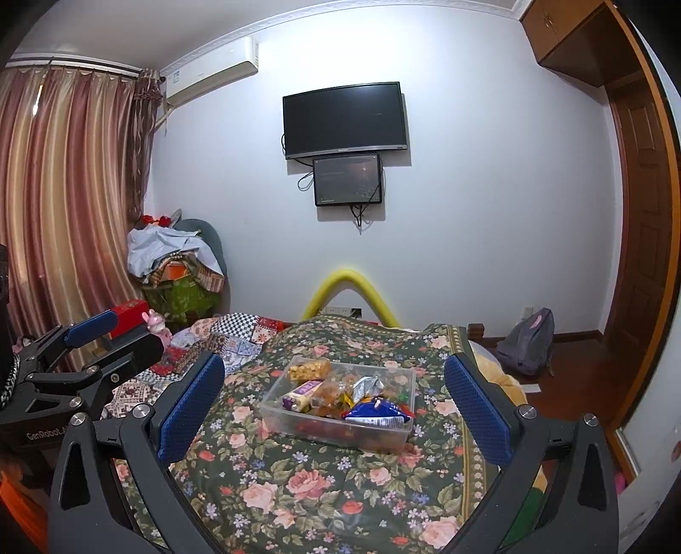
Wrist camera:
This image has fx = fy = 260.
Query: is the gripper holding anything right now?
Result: no, the jaws are open and not holding anything.
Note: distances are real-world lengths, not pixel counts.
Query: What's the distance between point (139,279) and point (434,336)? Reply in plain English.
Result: Measured in 3D, the distance from point (139,279) to point (434,336) is 6ft.
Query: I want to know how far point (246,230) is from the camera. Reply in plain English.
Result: The distance between the lens and point (246,230) is 6ft.
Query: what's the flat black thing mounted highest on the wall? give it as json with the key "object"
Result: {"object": "tv"}
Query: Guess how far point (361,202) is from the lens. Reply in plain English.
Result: Relative to the camera, point (361,202) sits at a depth of 5ft.
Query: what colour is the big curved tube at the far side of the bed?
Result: it's yellow.
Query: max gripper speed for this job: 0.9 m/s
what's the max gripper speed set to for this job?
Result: it's set to 0.9 m/s.
